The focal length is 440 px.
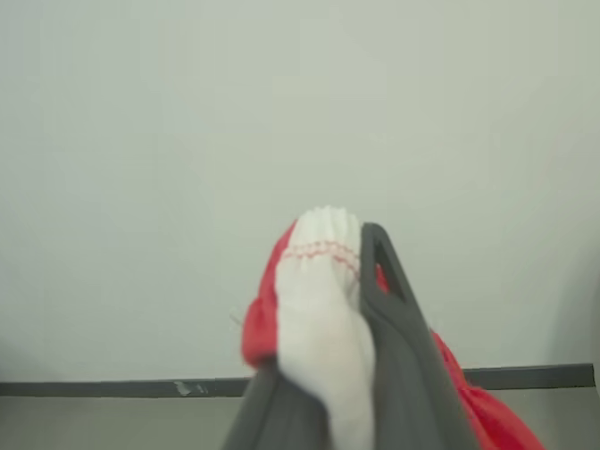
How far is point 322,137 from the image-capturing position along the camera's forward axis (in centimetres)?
55.8

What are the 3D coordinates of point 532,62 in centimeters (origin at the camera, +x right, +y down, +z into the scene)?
(23.8, -16.7, 43.7)

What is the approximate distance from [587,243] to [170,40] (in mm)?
565

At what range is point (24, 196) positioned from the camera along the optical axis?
2.628 feet

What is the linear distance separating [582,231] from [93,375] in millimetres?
987

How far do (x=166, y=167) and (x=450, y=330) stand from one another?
48.0 centimetres

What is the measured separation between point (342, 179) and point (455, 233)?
16.1cm

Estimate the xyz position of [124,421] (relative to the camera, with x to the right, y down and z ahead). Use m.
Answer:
(-0.361, 0.406, 0.945)

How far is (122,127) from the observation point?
0.656 m

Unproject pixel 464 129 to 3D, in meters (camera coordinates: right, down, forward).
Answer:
(0.187, -0.110, 0.492)

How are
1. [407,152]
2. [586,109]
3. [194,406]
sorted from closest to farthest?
[586,109] < [407,152] < [194,406]

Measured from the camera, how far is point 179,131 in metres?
0.628

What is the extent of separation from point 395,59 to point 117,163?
0.447 m

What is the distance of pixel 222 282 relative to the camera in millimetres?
746

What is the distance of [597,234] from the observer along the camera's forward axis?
0.499 meters

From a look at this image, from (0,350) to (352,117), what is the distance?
1025 mm

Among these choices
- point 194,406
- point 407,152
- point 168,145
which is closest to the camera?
point 407,152

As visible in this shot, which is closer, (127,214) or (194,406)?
(127,214)

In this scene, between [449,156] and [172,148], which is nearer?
[449,156]

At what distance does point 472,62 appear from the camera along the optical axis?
457mm

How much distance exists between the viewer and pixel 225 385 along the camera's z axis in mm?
875

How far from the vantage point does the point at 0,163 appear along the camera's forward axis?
0.781 meters

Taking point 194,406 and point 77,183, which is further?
point 194,406
